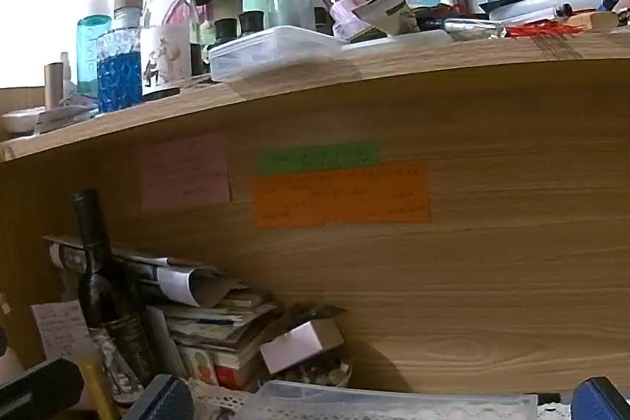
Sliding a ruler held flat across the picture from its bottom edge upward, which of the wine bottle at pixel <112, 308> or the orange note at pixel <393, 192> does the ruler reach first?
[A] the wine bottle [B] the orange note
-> [A]
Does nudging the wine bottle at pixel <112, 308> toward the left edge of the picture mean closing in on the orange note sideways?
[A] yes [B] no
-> [B]
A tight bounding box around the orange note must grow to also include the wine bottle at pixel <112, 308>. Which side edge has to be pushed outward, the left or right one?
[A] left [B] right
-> [A]
